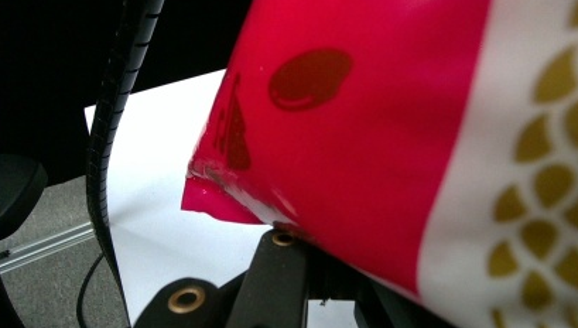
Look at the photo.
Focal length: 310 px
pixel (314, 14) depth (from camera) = 58 millimetres
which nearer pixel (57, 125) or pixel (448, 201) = pixel (448, 201)
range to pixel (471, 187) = 45 millimetres
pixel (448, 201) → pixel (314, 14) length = 41 millimetres
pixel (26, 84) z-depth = 824 millimetres
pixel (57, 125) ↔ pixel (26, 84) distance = 144 millimetres
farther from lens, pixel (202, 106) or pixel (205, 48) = pixel (205, 48)
